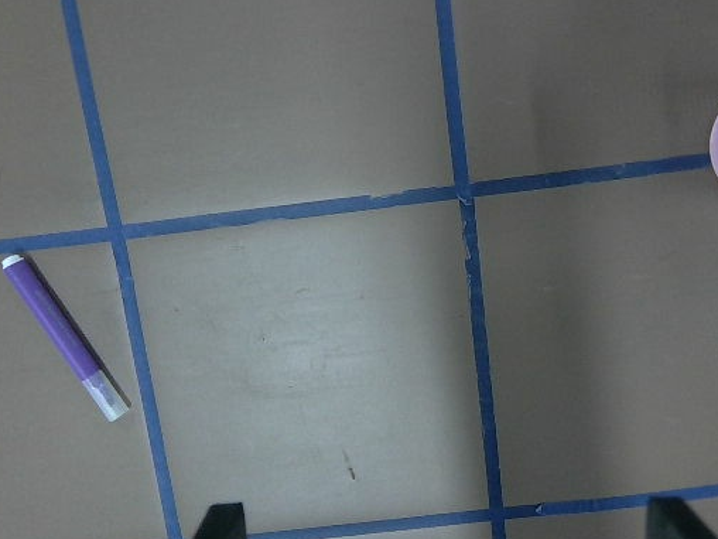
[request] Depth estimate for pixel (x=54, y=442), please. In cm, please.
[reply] 49.2cm
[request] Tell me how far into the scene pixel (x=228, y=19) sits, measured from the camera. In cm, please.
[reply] 43.2cm
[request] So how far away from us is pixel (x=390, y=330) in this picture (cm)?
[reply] 46.1cm
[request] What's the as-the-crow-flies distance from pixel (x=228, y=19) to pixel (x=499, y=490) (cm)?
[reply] 37.8cm
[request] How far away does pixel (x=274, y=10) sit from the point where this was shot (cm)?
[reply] 42.9cm
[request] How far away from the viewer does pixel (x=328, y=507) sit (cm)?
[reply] 48.8cm
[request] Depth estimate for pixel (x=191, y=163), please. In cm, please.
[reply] 45.0cm
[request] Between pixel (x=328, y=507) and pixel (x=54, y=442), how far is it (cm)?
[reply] 20.8cm
